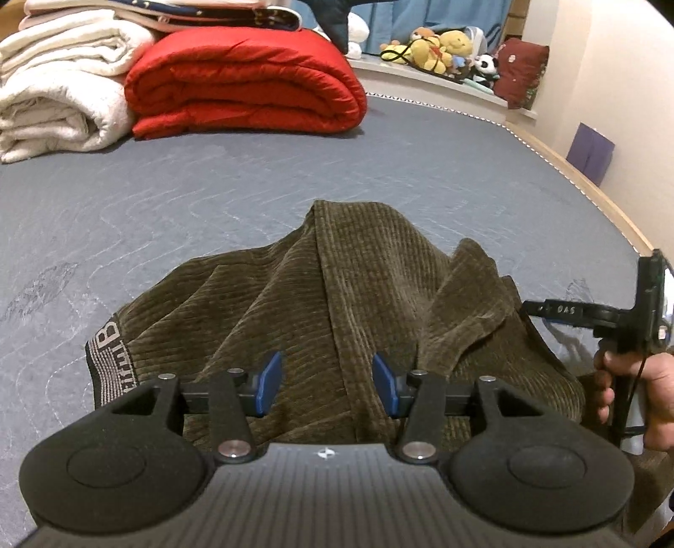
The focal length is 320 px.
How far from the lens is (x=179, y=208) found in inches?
17.48

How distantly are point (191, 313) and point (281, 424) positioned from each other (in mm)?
132

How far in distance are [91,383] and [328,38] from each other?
95.1 centimetres

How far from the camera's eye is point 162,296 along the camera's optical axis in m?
0.270

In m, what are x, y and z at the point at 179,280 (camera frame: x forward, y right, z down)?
(0.286, -0.149, -0.002)

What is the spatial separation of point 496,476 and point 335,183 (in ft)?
1.794

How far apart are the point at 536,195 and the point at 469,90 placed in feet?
2.533

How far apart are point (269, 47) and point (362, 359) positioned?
64.4cm

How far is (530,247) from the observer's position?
49.7cm

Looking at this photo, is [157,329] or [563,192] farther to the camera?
[563,192]

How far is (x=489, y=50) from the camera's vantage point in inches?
51.58

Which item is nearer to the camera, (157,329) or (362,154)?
(157,329)

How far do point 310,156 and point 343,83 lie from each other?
210 millimetres

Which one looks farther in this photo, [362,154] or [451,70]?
[451,70]

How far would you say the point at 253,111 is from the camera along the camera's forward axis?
0.649m

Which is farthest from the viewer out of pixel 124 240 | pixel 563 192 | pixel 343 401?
pixel 563 192

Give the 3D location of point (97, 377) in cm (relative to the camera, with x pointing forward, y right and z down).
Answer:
(21.6, -20.9, 8.6)

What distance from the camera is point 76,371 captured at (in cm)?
23.5

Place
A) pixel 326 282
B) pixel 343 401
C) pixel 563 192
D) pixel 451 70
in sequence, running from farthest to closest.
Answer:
pixel 451 70 > pixel 563 192 > pixel 326 282 > pixel 343 401

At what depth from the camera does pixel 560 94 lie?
105.2 cm

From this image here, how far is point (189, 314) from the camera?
270mm

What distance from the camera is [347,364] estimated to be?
246mm

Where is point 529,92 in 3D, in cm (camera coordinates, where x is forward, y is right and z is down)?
(106.4, 95.3, -90.4)
